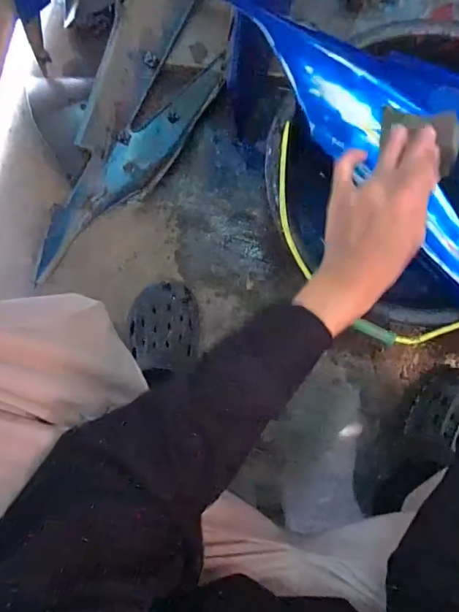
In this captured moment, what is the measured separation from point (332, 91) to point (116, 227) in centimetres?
43.4

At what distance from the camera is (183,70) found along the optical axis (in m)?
0.72

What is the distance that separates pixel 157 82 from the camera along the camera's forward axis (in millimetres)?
725

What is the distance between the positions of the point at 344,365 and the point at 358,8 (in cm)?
59.4

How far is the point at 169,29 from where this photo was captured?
707mm

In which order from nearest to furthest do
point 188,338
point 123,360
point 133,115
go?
point 123,360 < point 188,338 < point 133,115

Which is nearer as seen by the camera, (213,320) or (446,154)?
(446,154)

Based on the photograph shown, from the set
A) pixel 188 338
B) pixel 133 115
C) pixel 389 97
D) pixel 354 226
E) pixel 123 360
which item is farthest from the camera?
pixel 133 115

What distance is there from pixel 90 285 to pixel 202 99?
36.5cm

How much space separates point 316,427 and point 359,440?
71 mm

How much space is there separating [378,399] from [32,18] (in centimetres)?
82.9

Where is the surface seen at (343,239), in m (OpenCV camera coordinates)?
(0.102, -0.059, 0.379)

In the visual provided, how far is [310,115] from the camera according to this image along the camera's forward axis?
458 mm

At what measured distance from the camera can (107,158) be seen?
73.8cm

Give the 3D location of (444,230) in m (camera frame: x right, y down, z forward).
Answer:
(0.203, -0.071, 0.402)

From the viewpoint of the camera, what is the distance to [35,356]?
40.2 centimetres

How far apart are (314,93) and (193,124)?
327 millimetres

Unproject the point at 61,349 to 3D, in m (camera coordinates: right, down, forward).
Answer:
(-0.172, 0.044, 0.436)

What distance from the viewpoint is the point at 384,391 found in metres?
0.69

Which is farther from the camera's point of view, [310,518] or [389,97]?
[310,518]

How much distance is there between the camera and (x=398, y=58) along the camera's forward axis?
438mm

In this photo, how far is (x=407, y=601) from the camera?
344mm

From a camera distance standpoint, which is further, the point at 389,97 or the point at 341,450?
the point at 341,450
